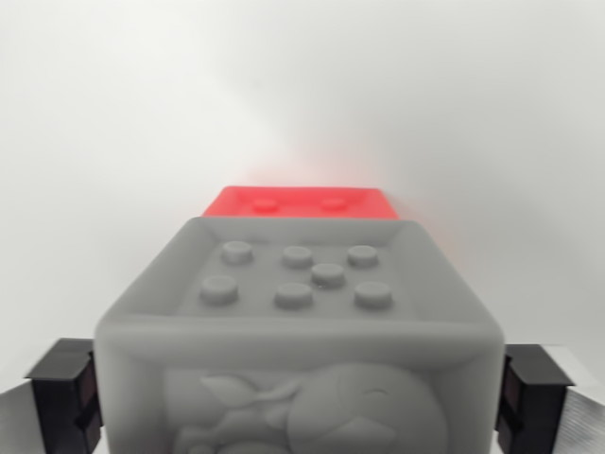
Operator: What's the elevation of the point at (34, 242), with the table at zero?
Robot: Approx. 0.0 centimeters.
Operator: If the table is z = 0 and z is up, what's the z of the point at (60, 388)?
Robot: Approx. 8.7 centimeters.
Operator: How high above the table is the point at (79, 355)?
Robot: Approx. 7.8 centimeters.
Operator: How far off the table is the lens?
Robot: Approx. 16.3 centimeters.
